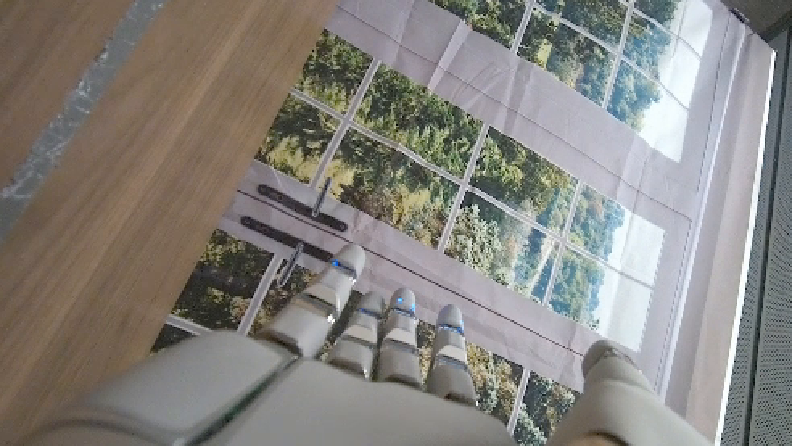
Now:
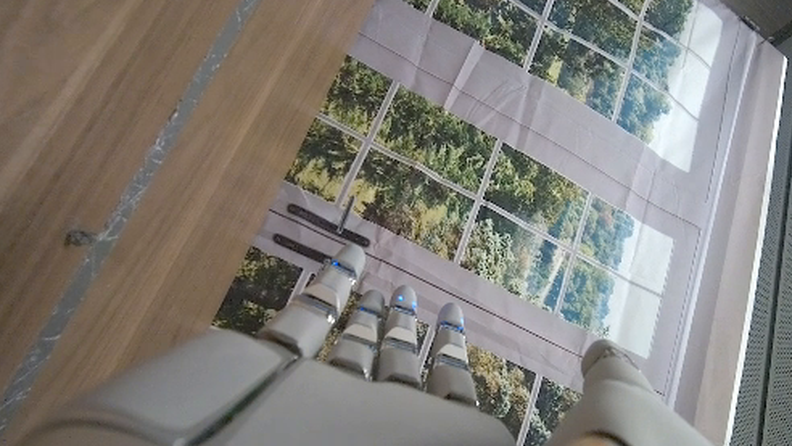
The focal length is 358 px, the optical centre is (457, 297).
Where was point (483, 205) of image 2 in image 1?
[469, 190]
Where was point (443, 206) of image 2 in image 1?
[426, 191]
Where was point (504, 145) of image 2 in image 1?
[491, 129]
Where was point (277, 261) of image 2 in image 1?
[246, 245]
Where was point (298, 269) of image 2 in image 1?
[269, 255]
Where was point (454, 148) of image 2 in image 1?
[439, 131]
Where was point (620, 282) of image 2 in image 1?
[610, 273]
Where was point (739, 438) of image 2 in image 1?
[727, 435]
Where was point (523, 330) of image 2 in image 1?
[511, 322]
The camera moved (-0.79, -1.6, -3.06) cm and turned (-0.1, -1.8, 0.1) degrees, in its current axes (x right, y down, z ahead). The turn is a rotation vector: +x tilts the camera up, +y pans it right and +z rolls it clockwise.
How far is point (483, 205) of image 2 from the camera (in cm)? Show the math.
In image 1: (469, 190)
Lens distortion: small, but non-square pixels can throw off triangulation
Estimated depth ≈ 61.6 cm
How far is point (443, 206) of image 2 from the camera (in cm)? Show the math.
In image 1: (426, 191)
Lens distortion: small
Corrected for the turn = (426, 191) rotated by (0.1, 1.8, -0.1) degrees = (437, 191)
Shift in y = 191 - 206 = -15 px
Pixels from centre = 191 - 297 = -106 px
Depth = (focal length × move down - pixels from centre × move ahead) / shift = (358 × (-1.6) - (-106) × (-3.06)) / (-15) = (-572.8 - 324.36) / (-15) = -897.16 / (-15) = 59.8 cm
